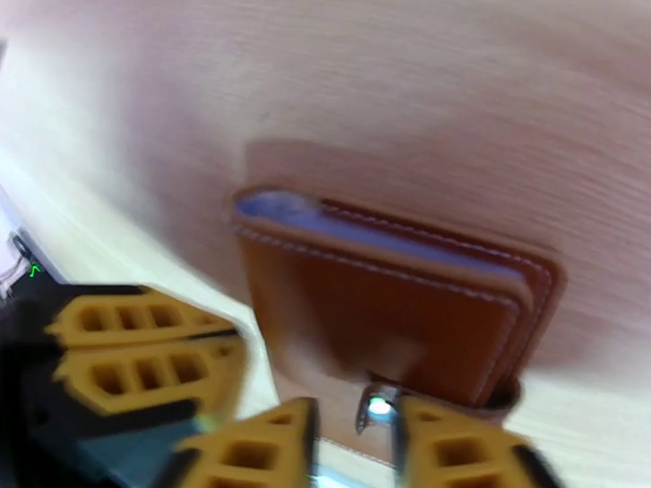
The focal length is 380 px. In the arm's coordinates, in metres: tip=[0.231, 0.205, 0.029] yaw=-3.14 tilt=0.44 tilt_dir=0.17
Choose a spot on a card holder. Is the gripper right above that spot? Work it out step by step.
Card holder: pixel (426, 307)
Spot straight below the gripper: (370, 390)
Offset right in the picture ≈ 0.010 m
Offset up in the picture ≈ 0.034 m
Picture right, in the arm's axes = (cos(yaw), sin(yaw)) = (cos(-3.14), sin(-3.14)) = (-1.000, -0.002)
Picture up, in the arm's axes = (-sin(yaw), cos(yaw)) = (0.002, -1.000)
Move = offset right × picture right + offset up × picture up = 0.010 × (-1.000, -0.002) + 0.034 × (0.002, -1.000) = (-0.010, -0.034) m
Goal = tip + move = (0.231, 0.205) + (-0.010, -0.034) = (0.221, 0.171) m
Length of the move = √((-0.010)² + (-0.034)²) = 0.035 m
Lined up (within 0.02 m)? 0.035 ≥ 0.02, so no
